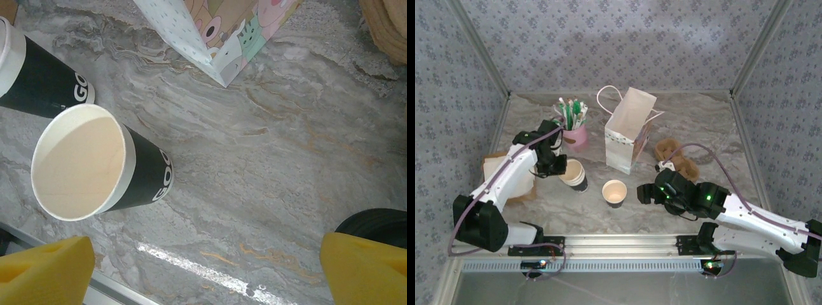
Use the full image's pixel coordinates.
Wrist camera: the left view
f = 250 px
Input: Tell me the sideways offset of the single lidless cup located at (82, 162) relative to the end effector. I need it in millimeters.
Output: Estimate: 107 millimeters left.
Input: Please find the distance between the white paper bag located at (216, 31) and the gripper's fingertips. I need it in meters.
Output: My estimate: 0.167 meters.
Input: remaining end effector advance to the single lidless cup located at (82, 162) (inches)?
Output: That'd be 4.9 inches.
